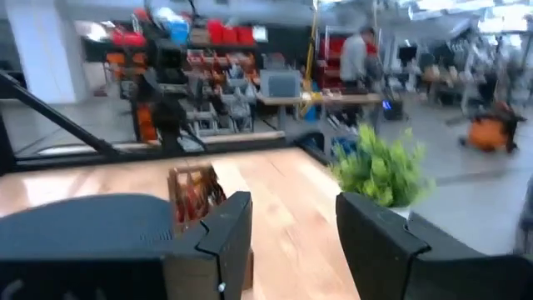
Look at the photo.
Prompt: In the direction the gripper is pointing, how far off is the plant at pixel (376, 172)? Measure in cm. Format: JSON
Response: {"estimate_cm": 18.9}

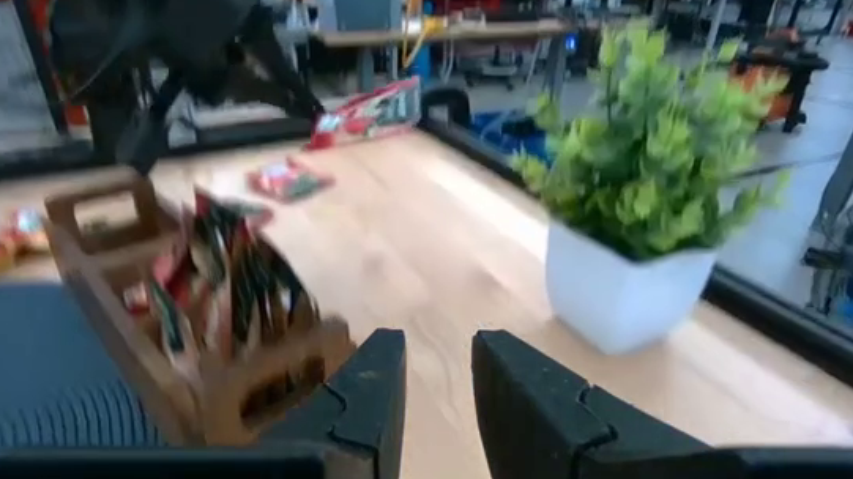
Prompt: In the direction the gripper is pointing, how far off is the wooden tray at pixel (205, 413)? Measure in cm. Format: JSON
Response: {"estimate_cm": 5.9}

